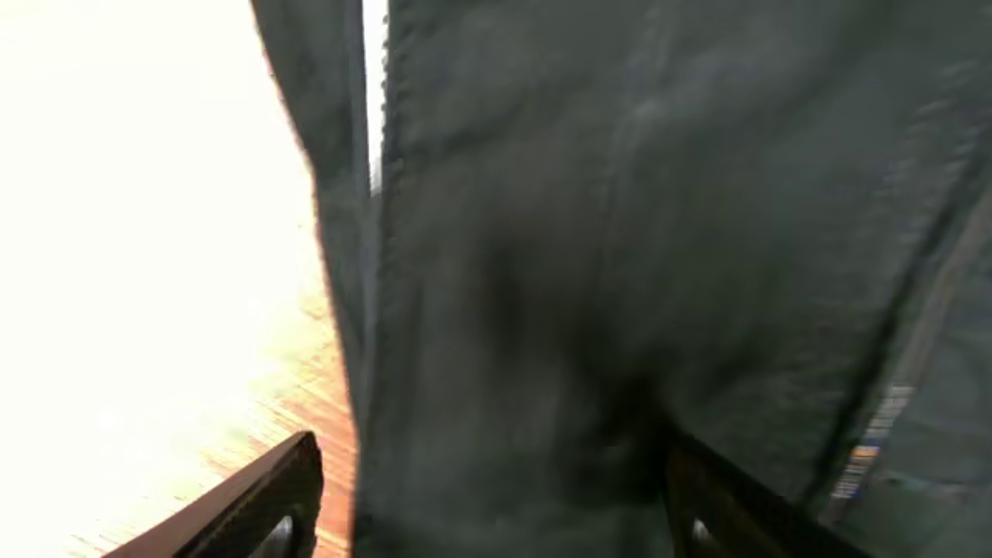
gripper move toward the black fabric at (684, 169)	1.6 inches right, 1.9 inches up, 1.3 inches forward
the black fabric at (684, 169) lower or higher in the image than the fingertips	higher
